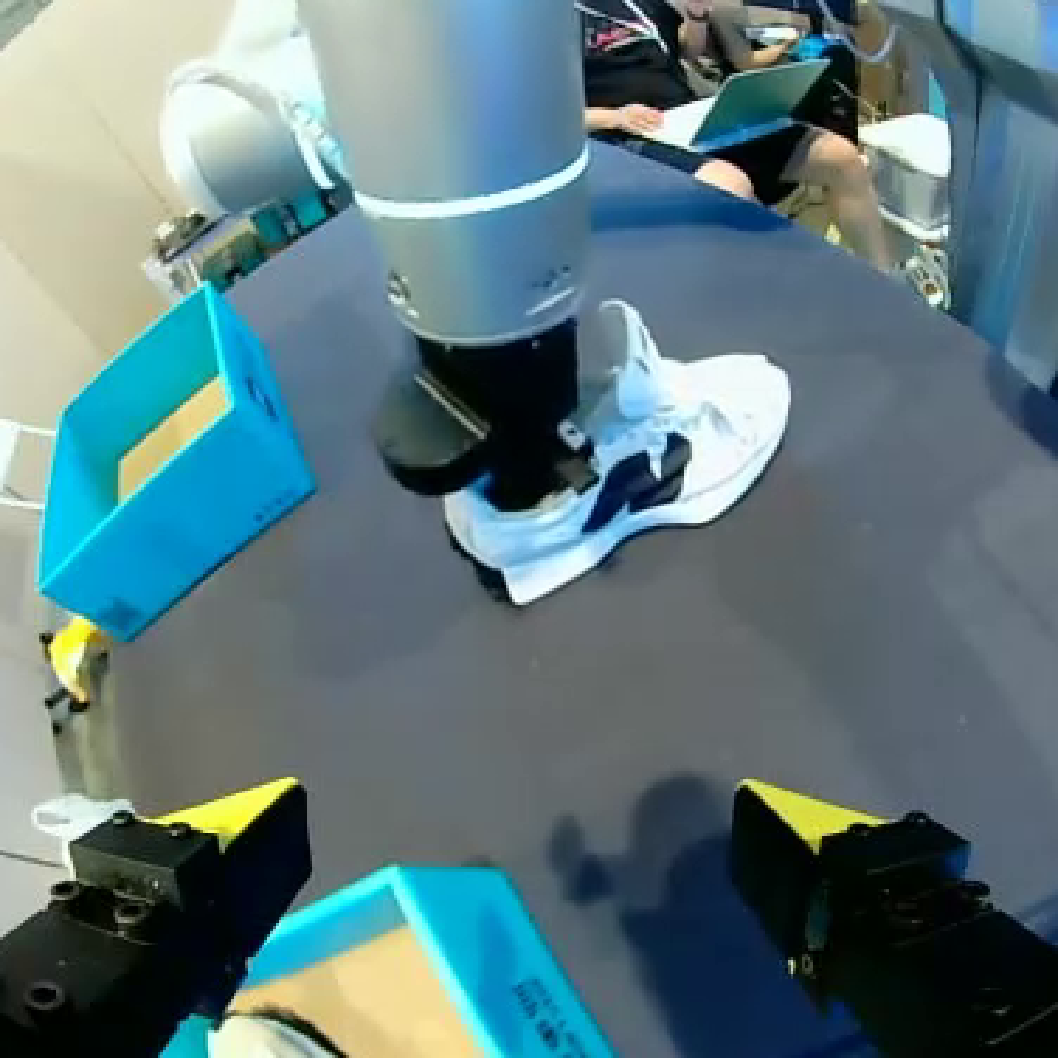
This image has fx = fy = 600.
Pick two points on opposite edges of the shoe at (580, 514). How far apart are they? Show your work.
Physical size ≈ 23.2 cm
Endpoints: (512, 600), (704, 361)
Apparent size = √((704 - 512)² + (600 - 361)²) = 307 px
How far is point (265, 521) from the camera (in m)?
0.580
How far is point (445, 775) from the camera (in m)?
0.411
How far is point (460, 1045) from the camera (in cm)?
30.6
